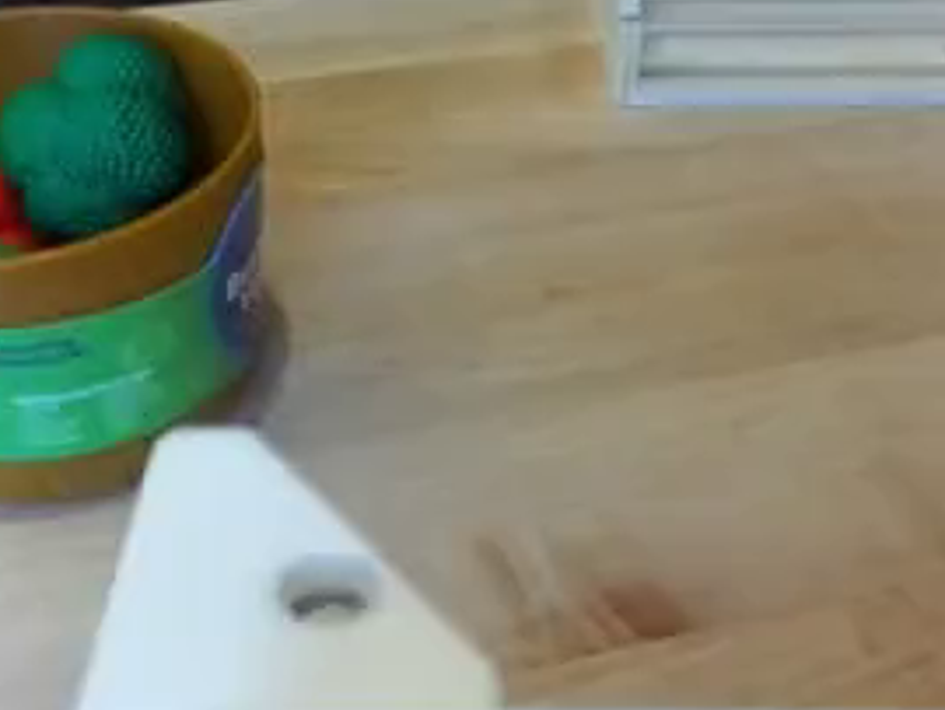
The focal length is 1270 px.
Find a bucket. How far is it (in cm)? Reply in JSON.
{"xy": [29, 361], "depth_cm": 32.8}
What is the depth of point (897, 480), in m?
0.39
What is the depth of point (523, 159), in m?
0.52
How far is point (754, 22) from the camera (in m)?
0.56
